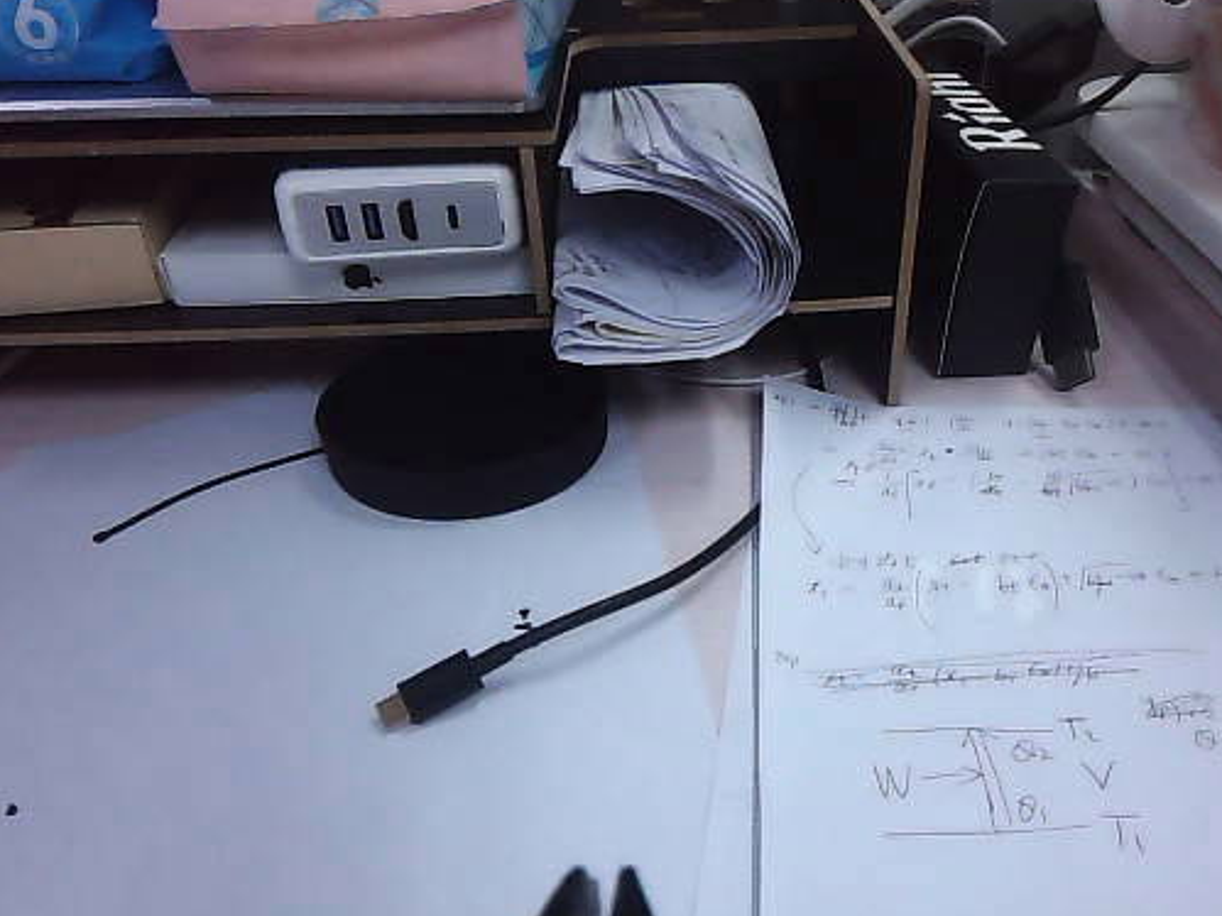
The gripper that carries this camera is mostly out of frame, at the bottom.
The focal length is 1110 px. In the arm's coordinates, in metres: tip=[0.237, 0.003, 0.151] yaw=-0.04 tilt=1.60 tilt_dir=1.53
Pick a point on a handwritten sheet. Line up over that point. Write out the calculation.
Handwritten sheet: pixel (1122, 711)
Spot straight below the gripper: below the picture
Offset right in the picture ~ 0.109 m
Offset up in the picture ~ 0.153 m
Picture right, in the arm's axes = (cos(yaw), sin(yaw)) = (cos(-0.04), sin(-0.04)) = (0.999, -0.040)
Picture up, in the arm's axes = (-sin(yaw), cos(yaw)) = (0.040, 0.999)
Move = offset right * picture right + offset up * picture up = 0.109 * (0.999, -0.040) + 0.153 * (0.040, 0.999) = (0.115, 0.148) m
Target = tip + move = (0.237, 0.003) + (0.115, 0.148) = (0.352, 0.151) m
Distance to move = sqrt(0.115**2 + 0.148**2) = 0.187 m
Already lined up (within 0.02 m)? 0.187 >= 0.02, so no
